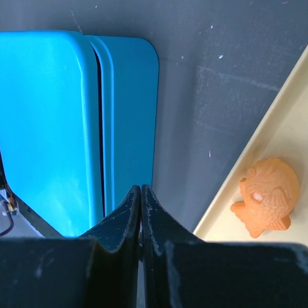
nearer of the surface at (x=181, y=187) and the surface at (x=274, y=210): The surface at (x=274, y=210).
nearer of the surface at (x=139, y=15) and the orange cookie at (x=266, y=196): The orange cookie at (x=266, y=196).
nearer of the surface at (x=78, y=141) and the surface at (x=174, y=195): The surface at (x=78, y=141).
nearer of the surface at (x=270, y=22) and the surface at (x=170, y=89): The surface at (x=270, y=22).
